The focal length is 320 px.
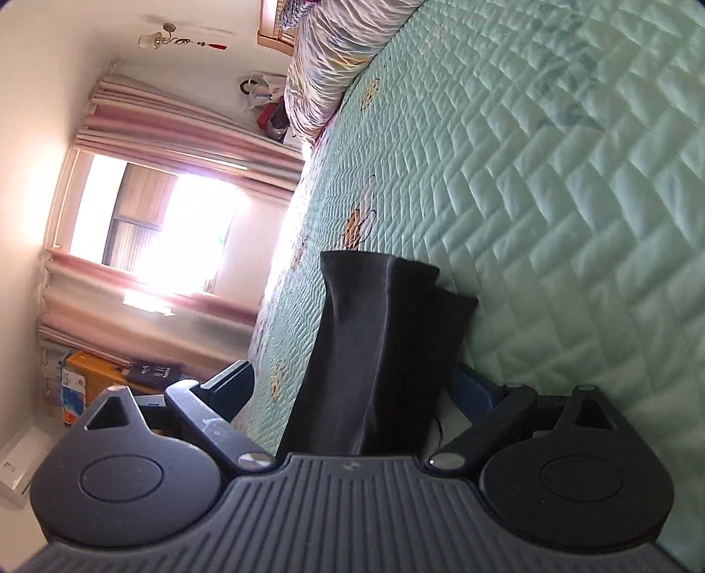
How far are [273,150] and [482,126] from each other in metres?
2.357

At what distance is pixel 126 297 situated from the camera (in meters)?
2.183

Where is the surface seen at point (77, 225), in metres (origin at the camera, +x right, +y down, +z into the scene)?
(-2.395, -0.528, 2.072)

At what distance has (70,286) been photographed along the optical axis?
2.020 metres

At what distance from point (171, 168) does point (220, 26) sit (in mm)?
1183

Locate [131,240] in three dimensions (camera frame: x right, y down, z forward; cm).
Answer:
(-226.9, -46.4, 278.9)

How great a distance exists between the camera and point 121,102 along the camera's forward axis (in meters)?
1.879

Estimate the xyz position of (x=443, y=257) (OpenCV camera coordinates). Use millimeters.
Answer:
(59, -19, 208)

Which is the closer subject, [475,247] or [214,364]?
[475,247]

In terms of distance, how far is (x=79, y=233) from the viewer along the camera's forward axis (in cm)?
211.2

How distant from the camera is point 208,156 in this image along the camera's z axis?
2.209 metres

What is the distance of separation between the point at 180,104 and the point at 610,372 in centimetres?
285.8

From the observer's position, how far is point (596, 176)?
0.101 metres

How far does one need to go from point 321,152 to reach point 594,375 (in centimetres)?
111.1

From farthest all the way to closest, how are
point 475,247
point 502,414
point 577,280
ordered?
point 475,247
point 577,280
point 502,414

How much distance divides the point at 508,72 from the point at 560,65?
0.054m

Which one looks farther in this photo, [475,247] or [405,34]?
[405,34]

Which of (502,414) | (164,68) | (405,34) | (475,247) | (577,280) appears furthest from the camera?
(164,68)

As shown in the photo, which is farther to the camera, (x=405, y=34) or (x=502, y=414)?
(x=405, y=34)

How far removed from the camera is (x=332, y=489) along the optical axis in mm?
49

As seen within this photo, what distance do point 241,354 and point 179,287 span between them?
0.717m

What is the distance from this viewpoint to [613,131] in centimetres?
9.2

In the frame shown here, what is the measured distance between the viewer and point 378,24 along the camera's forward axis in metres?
0.460
